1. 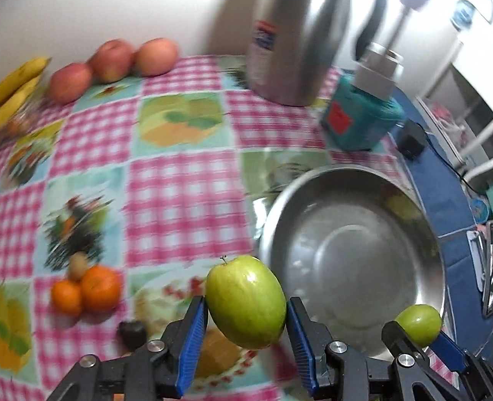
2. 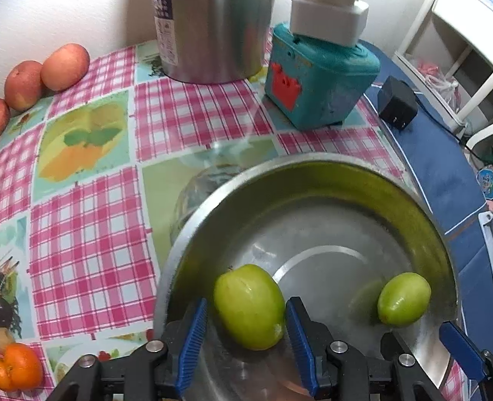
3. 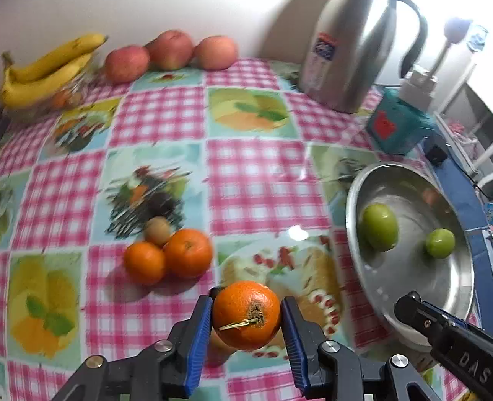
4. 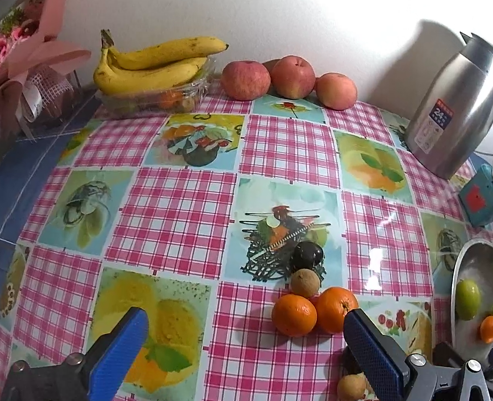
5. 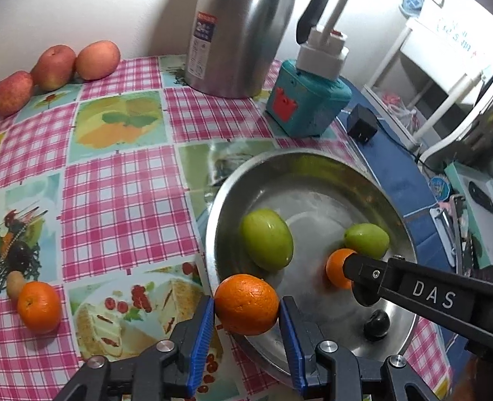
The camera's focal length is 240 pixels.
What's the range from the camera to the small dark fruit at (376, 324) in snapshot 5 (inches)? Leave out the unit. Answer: 6.9
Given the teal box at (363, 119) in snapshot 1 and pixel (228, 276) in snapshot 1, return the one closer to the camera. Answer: pixel (228, 276) in snapshot 1
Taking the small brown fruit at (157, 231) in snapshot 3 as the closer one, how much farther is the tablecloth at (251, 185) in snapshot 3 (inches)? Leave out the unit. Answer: 2.4
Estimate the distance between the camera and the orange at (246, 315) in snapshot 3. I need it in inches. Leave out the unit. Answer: 3.8
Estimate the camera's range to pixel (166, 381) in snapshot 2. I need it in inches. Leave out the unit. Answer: 2.1
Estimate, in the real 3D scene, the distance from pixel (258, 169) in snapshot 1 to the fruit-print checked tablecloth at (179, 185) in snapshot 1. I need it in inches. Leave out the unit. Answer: 3.4
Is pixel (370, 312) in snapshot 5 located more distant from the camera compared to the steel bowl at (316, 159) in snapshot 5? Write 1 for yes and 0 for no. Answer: 0
